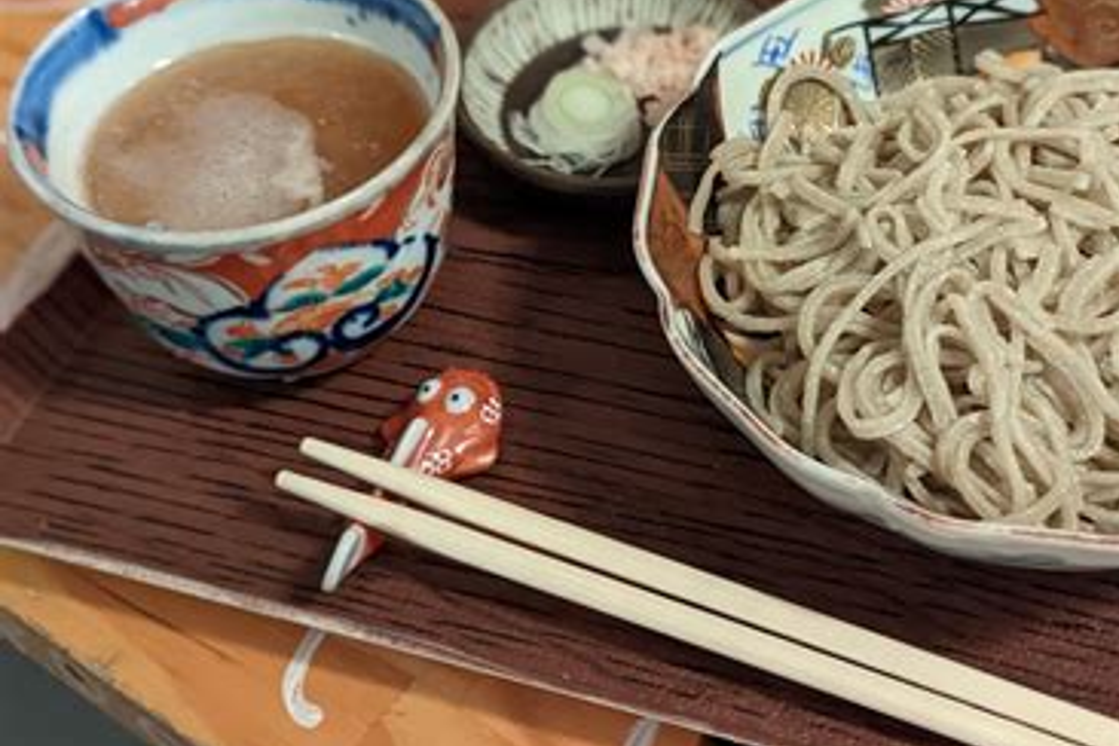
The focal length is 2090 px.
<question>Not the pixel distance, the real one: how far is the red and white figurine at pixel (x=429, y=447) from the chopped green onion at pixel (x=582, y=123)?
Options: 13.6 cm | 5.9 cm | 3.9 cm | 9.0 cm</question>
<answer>9.0 cm</answer>
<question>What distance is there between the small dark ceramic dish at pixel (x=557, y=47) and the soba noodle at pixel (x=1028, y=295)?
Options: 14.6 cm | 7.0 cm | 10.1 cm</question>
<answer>14.6 cm</answer>
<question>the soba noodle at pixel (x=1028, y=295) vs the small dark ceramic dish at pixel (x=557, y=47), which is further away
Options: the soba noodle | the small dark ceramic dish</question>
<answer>the small dark ceramic dish</answer>
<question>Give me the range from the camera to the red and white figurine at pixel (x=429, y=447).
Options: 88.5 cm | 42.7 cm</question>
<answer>42.7 cm</answer>
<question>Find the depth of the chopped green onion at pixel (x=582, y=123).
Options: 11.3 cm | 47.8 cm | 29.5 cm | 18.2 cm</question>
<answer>47.8 cm</answer>
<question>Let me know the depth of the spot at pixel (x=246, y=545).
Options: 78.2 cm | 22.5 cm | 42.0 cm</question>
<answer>42.0 cm</answer>
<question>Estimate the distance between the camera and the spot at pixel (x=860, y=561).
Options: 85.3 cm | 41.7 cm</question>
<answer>41.7 cm</answer>
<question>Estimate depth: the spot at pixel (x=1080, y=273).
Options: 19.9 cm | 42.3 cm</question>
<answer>42.3 cm</answer>
